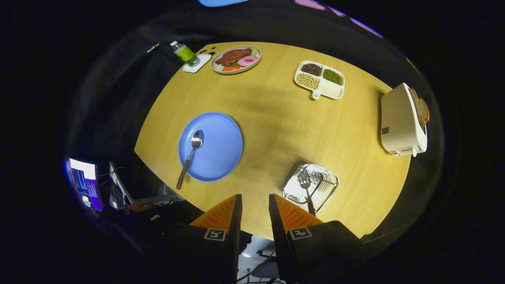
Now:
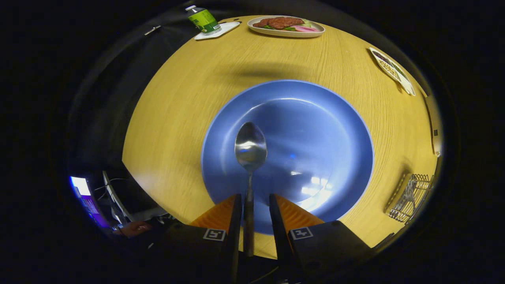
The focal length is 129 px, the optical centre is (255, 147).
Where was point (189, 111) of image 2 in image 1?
[176, 124]
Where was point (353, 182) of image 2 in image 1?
[236, 158]
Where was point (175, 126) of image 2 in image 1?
[169, 131]
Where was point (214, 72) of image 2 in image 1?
[188, 103]
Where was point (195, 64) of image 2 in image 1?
[180, 95]
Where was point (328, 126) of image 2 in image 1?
[226, 131]
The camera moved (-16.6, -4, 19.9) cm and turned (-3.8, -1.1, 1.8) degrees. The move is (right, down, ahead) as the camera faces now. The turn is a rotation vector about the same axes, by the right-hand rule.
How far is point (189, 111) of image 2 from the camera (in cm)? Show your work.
Match in image 1: (176, 124)
Lens distortion: too large to triangulate
Depth ≈ 20.1 cm
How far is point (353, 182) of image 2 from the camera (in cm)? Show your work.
Match in image 1: (236, 158)
Lens distortion: too large to triangulate
Depth ≈ 12.5 cm
